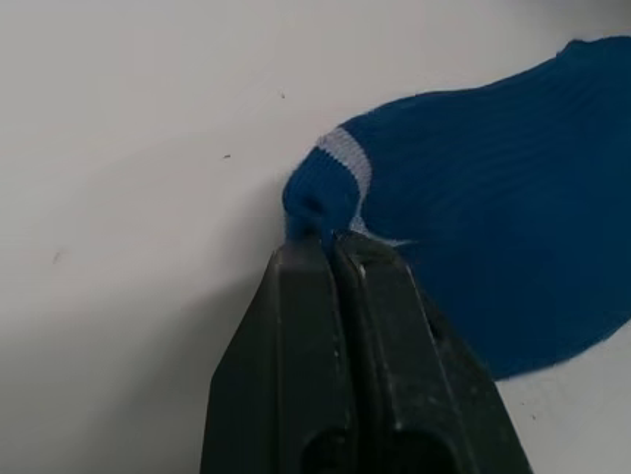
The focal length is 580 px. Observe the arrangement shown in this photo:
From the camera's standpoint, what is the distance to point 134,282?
0.382 feet

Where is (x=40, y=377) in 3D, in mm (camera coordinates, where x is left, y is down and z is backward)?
(49, 25, -101)

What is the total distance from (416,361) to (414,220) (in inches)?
2.54

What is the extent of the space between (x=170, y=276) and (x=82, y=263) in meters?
0.018

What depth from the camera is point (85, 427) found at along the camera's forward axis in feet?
0.326

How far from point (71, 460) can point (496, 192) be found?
0.354 ft

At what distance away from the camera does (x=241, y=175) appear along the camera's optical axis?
13.8cm

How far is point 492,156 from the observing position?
151 mm

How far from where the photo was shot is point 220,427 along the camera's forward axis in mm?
63

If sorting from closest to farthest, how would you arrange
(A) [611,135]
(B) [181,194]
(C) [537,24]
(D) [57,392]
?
(D) [57,392] → (B) [181,194] → (A) [611,135] → (C) [537,24]

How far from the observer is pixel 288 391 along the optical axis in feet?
0.199

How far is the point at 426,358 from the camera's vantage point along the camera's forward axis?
66 mm

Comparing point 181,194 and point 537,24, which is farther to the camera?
point 537,24

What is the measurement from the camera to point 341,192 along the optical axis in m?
0.109

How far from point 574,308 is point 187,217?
9.5cm

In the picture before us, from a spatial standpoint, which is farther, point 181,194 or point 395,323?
point 181,194

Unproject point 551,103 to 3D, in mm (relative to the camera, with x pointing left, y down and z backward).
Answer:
(-73, -42, -183)

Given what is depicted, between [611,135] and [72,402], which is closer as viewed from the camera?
[72,402]

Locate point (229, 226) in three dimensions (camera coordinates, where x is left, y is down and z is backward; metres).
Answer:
(0.020, -0.002, -0.130)

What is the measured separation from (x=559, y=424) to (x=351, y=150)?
7.9 centimetres

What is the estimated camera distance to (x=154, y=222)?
12.5cm

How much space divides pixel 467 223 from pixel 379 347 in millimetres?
75

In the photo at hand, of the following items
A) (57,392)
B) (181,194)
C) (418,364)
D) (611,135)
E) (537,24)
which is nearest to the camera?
(418,364)
